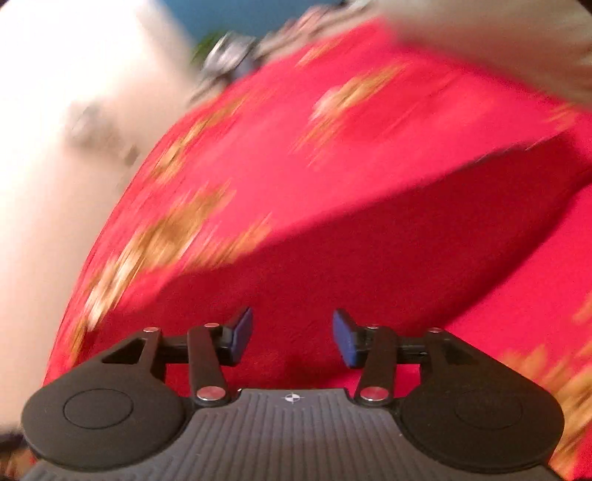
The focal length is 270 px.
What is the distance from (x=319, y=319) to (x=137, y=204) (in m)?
0.71

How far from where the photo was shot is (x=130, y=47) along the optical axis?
1.24 metres

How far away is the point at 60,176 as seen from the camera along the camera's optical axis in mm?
1309

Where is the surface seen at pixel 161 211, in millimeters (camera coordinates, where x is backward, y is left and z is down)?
(-562, 287, -79)

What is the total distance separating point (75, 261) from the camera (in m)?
1.32

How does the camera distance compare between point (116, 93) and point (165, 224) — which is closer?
point (165, 224)

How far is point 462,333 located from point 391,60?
61.5 centimetres

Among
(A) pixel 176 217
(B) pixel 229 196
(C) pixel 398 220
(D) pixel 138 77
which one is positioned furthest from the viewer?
(D) pixel 138 77

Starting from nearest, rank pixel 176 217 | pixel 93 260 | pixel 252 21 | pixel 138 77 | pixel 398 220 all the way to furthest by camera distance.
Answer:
pixel 398 220 → pixel 176 217 → pixel 93 260 → pixel 138 77 → pixel 252 21

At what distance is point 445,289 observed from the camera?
171 millimetres

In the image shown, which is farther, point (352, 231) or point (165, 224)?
point (165, 224)

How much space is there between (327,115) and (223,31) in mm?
2094

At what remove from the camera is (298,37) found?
1.32m

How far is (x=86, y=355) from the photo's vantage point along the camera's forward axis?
0.35 metres

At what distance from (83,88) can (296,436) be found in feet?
7.39

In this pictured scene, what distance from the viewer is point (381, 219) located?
229 millimetres

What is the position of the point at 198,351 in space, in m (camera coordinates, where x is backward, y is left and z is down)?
(-0.077, 0.028, 0.031)

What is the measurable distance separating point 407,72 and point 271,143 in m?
0.31

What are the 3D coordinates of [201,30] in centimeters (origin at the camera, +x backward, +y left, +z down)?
(-169.2, 74.6, -180.1)

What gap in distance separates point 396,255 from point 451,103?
287 mm

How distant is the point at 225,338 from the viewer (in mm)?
93

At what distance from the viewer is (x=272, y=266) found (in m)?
0.26

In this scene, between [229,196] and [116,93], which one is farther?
[116,93]
